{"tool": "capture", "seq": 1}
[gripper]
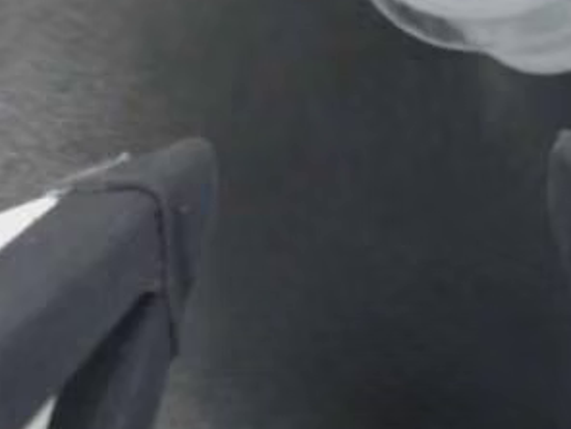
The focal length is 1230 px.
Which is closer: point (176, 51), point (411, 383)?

point (411, 383)

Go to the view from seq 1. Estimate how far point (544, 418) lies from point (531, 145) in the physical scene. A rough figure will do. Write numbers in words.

four centimetres

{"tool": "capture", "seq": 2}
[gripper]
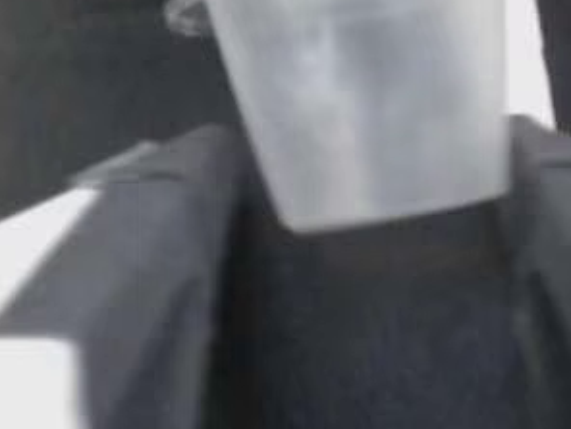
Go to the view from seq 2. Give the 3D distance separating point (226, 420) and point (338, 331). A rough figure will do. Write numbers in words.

two centimetres

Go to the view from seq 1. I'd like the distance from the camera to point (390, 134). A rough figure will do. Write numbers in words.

nineteen centimetres

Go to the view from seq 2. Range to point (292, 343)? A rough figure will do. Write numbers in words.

sixteen centimetres

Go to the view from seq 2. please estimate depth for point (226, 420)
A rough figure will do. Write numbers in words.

sixteen centimetres

